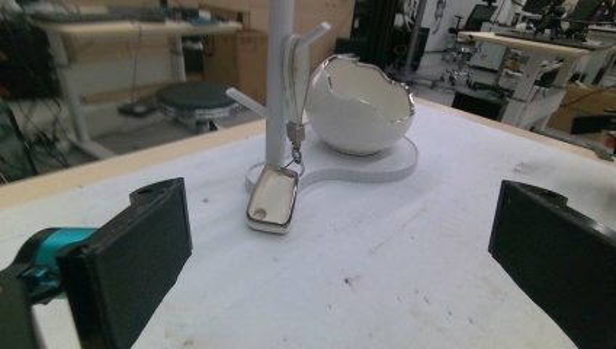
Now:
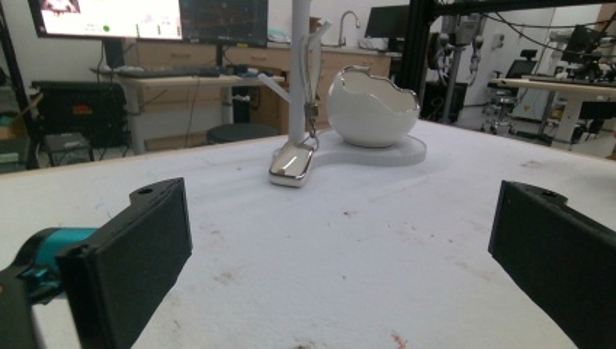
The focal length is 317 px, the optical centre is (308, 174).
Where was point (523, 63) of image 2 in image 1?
[484, 7]
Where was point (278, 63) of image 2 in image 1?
[233, 4]
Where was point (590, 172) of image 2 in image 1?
[577, 177]
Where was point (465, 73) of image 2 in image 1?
[430, 19]
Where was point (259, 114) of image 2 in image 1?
[214, 61]
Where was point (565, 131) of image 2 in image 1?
[524, 90]
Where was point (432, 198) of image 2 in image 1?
[436, 238]
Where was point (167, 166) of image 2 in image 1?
[111, 201]
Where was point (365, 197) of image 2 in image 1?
[363, 244]
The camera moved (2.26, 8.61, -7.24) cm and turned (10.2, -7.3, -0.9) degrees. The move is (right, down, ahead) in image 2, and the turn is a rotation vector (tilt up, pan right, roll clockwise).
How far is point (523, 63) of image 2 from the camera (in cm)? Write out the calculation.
In image 1: (484, 7)
Lens distortion: small
Corrected for the turn = (484, 7) rotated by (-10.2, 7.3, 0.9) degrees = (527, 66)
Shift in x = 527 - 523 = 4 px, too small to triangulate
Estimated depth ~ 470.7 cm
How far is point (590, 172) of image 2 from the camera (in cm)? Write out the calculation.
In image 1: (577, 177)
Lens distortion: small
Corrected for the turn = (577, 177) rotated by (-10.2, 7.3, 0.9) degrees = (662, 244)
Shift in x = 662 - 590 = 72 px
Pixels from centre = 662 - 308 = 354 px
Depth = (focal length * move right - pixels from centre * move ahead) / shift = (317 * 2.26 - 354 * (-7.24)) / 72 = (716.42 - (-2562.96)) / 72 = 3279.38 / 72 = 45.5 cm
